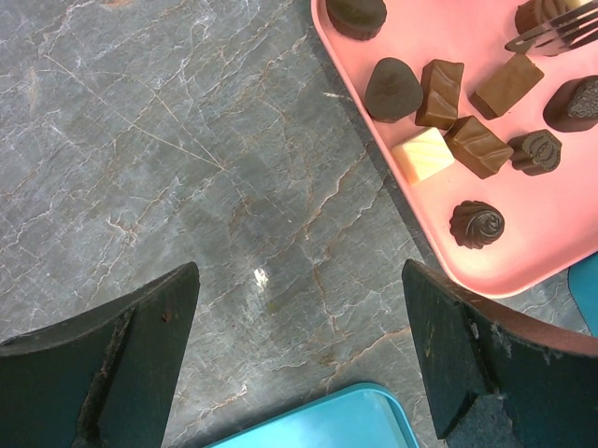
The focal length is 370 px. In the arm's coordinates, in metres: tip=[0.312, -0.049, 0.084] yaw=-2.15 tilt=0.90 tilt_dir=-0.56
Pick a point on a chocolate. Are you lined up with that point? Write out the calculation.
Chocolate: pixel (441, 75)
Where the gripper would land if it went straight down: (304, 258)
Offset right in the image ≈ 0.077 m
Offset up in the image ≈ 0.103 m
Image right, in the arm's axes = (cos(yaw), sin(yaw)) = (cos(-2.15), sin(-2.15)) = (-0.547, -0.837)
Image up, in the arm's axes = (-sin(yaw), cos(yaw)) = (0.837, -0.547)
Move = offset right × image right + offset up × image up = 0.077 × (-0.547, -0.837) + 0.103 × (0.837, -0.547) = (0.044, -0.121) m
Target = tip + move = (0.312, -0.049) + (0.044, -0.121) = (0.356, -0.170) m
Distance to move = √(0.044² + (-0.121)²) = 0.129 m
Lined up (within 0.02 m)? 0.129 ≥ 0.02, so no
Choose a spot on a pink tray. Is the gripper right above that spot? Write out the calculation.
Pink tray: pixel (548, 210)
Where the gripper would land if it went straight down: (304, 258)
Offset right in the image ≈ 0.148 m
Offset up in the image ≈ 0.028 m
Image right, in the arm's axes = (cos(yaw), sin(yaw)) = (cos(-2.15), sin(-2.15)) = (-0.547, -0.837)
Image up, in the arm's axes = (-sin(yaw), cos(yaw)) = (0.837, -0.547)
Move = offset right × image right + offset up × image up = 0.148 × (-0.547, -0.837) + 0.028 × (0.837, -0.547) = (-0.058, -0.139) m
Target = tip + move = (0.312, -0.049) + (-0.058, -0.139) = (0.254, -0.188) m
Distance to move = √((-0.058)² + (-0.139)²) = 0.151 m
Lined up (within 0.02 m)? 0.151 ≥ 0.02, so no
